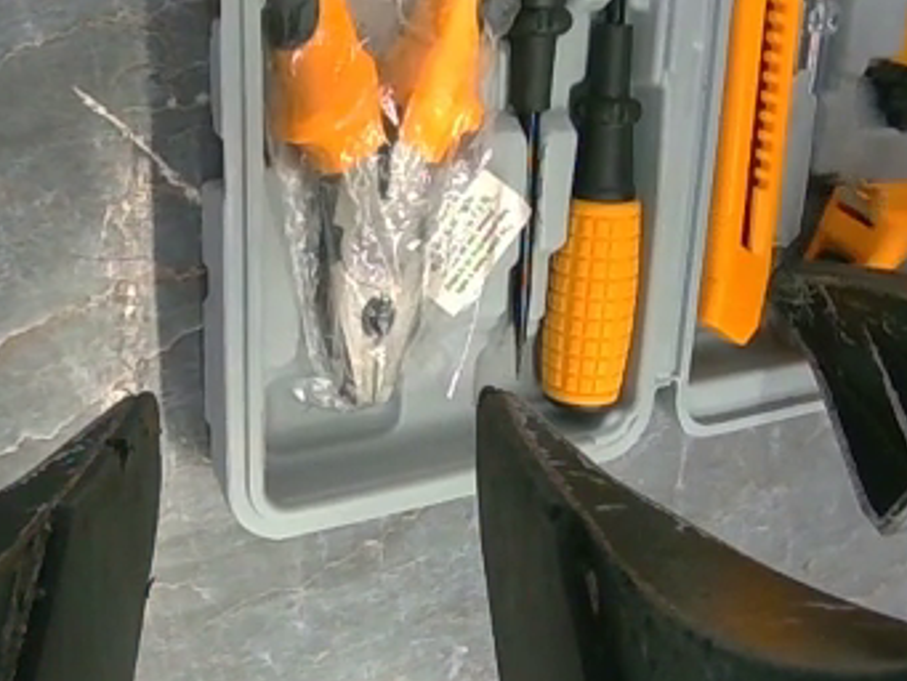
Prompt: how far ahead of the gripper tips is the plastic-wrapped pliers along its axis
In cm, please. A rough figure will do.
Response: 8 cm

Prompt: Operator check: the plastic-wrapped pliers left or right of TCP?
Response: right

